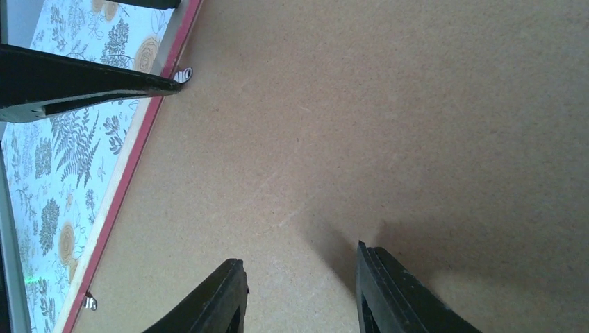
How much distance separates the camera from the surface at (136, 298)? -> 0.185 m
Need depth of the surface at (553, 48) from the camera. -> 0.077 m
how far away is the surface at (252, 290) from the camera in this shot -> 0.128 m
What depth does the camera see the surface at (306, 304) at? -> 0.110 m
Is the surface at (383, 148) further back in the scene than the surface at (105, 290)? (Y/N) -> N
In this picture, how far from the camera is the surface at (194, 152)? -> 0.163 m
